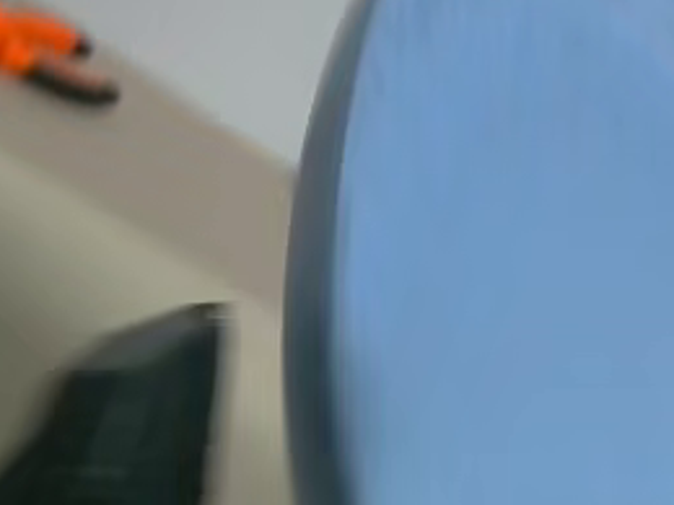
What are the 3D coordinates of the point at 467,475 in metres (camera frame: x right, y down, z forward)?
(0.019, 0.032, 0.146)

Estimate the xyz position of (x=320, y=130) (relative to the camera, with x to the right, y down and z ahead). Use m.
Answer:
(-0.002, -0.016, 0.135)

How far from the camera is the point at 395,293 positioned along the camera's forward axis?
0.465ft

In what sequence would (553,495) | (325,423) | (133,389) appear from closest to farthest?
(133,389) → (325,423) → (553,495)

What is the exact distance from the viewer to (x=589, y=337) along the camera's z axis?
7.04 inches

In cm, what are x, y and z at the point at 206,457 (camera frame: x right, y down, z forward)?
(-1.2, 1.9, 9.7)

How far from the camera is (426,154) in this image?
5.98 inches

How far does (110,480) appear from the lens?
0.072m

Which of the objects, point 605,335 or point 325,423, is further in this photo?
point 605,335

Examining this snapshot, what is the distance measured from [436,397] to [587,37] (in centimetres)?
8.3

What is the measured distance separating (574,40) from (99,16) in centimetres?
45.7

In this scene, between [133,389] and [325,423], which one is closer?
[133,389]

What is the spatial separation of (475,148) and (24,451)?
0.340 ft

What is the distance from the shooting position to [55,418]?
0.252 ft

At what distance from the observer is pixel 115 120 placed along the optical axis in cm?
56.9

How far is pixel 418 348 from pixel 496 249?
2.8 cm

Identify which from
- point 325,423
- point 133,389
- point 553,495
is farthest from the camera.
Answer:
point 553,495

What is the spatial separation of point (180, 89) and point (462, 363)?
0.508 meters

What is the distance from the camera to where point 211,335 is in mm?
96

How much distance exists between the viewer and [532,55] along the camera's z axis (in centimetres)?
17.8

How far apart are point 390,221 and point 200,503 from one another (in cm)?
5.7

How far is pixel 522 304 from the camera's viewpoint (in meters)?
0.166
